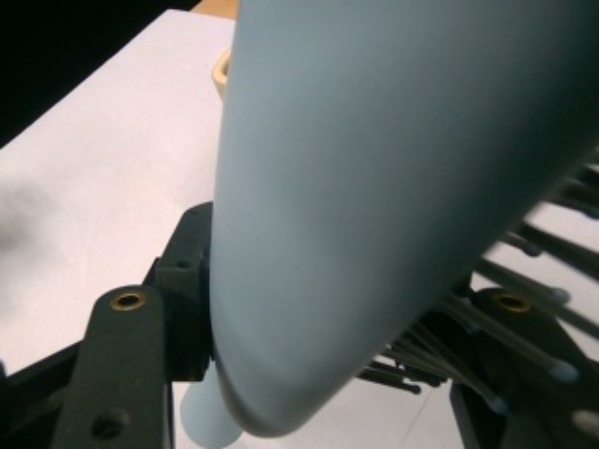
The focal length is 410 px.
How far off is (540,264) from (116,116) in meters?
0.411

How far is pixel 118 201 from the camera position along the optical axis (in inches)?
13.88

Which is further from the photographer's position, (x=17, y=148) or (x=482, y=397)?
(x=17, y=148)

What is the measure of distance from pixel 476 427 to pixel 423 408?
157mm

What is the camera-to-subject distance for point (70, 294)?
11.95 inches

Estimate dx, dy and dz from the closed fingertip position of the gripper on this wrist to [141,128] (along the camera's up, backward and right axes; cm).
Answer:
(10.6, -29.5, -16.3)

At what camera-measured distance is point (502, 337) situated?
0.066 m

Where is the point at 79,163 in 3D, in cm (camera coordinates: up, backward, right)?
(6.3, -39.9, -22.7)

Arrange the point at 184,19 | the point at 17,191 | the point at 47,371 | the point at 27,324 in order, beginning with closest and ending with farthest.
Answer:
the point at 47,371 < the point at 27,324 < the point at 17,191 < the point at 184,19

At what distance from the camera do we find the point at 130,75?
476 millimetres

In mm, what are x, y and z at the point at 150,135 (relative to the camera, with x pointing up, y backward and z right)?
(90, -398, -150)

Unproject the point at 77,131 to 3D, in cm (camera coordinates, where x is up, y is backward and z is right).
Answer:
(10.4, -43.5, -24.9)

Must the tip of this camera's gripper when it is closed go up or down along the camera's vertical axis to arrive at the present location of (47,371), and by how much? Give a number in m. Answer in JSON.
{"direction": "down", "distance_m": 0.018}

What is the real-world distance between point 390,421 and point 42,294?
0.276 meters

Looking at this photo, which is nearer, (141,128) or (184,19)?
(141,128)

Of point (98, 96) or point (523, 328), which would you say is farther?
point (98, 96)

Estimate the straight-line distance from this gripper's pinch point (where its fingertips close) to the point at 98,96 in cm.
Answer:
46.0

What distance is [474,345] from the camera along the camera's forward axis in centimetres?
7.3

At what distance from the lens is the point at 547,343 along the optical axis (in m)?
0.067

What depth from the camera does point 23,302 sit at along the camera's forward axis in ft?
1.016

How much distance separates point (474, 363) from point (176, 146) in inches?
13.84

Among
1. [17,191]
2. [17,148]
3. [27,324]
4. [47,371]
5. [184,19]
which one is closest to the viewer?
[47,371]

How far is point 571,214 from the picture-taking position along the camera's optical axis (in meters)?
0.252

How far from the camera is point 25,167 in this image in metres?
0.421

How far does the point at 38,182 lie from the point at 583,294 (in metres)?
0.460

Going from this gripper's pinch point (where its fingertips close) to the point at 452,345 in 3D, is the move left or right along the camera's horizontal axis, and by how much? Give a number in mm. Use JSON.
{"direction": "right", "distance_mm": 29}

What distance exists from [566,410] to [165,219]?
0.308 m
